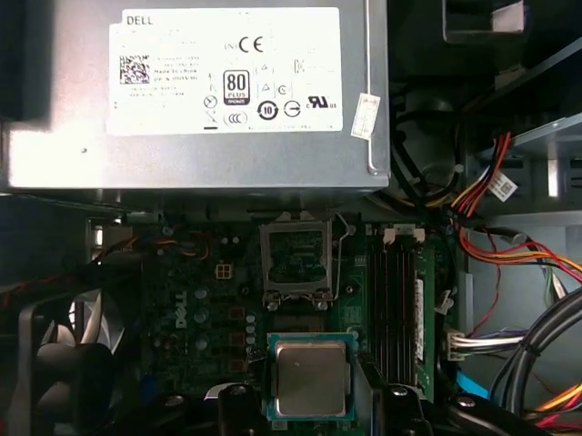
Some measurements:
Question: Find the depth of the cpu at (x=309, y=378). No need to be exact.
Answer: 152 millimetres

Question: Find the depth of the grey power supply at (x=201, y=90). No need to be exact.
Answer: 120 millimetres

Question: Find the depth of the black fan at (x=64, y=354). No need to be exact.
Answer: 153 millimetres

Question: Find the depth of the point at (x=473, y=193). No need to be exact.
Answer: 224 millimetres

Question: Find the depth of the point at (x=555, y=387). No need to be exact.
Answer: 275 millimetres

Question: Find the depth of the point at (x=356, y=241). No need to be exact.
Answer: 264 millimetres

